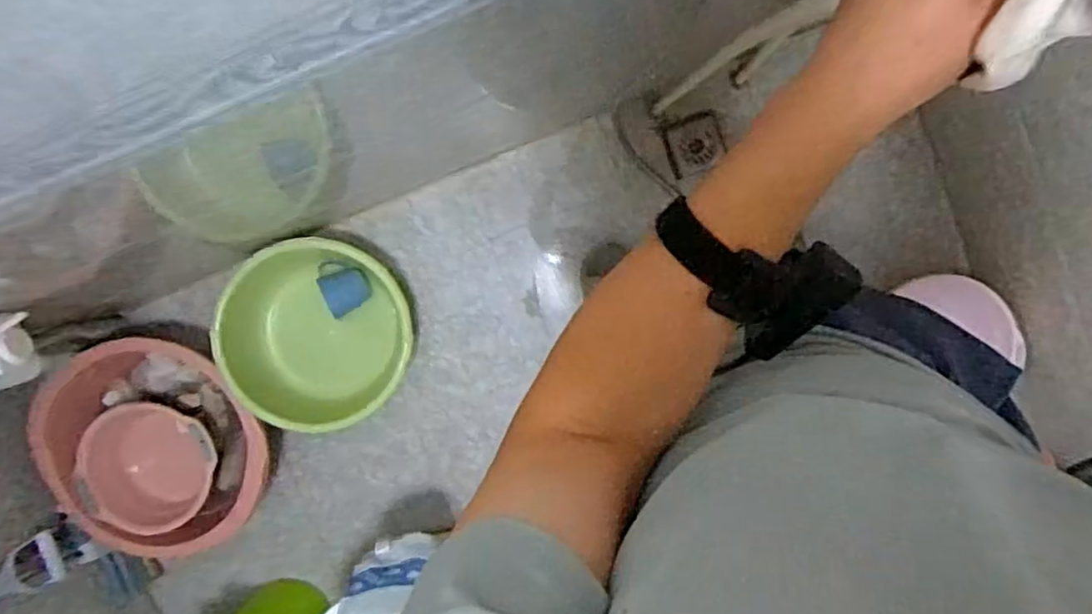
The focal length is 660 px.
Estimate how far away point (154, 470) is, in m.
1.423
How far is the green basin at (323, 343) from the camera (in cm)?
132.5
